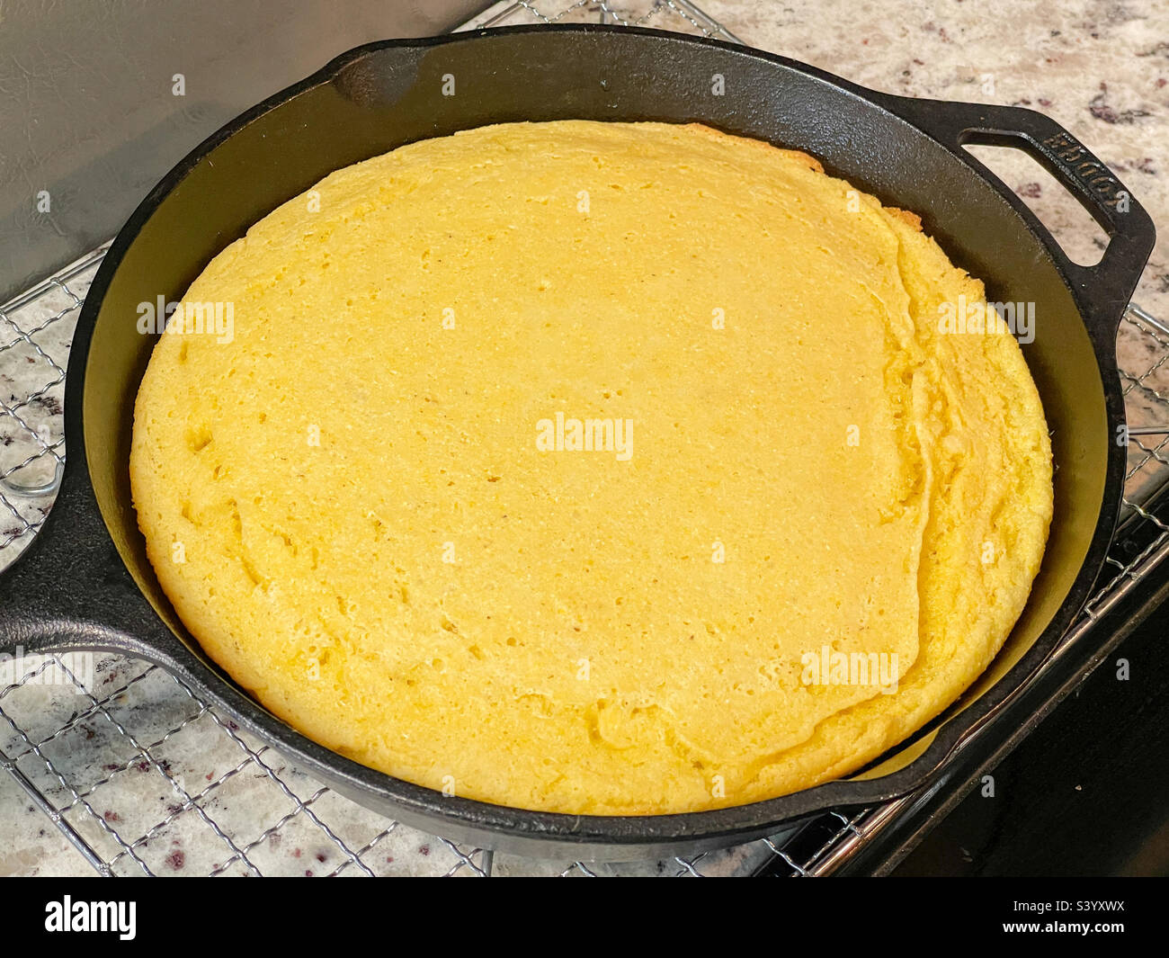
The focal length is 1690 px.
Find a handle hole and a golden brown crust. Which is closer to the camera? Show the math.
Handle hole: at (1047, 201), depth ~ 50.3 cm
Golden brown crust: at (566, 522), depth ~ 36.5 cm
Compare the depths: 36.5 < 50.3
Closer: golden brown crust
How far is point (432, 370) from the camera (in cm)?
38.3
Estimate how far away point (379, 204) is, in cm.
41.4
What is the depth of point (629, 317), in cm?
39.2
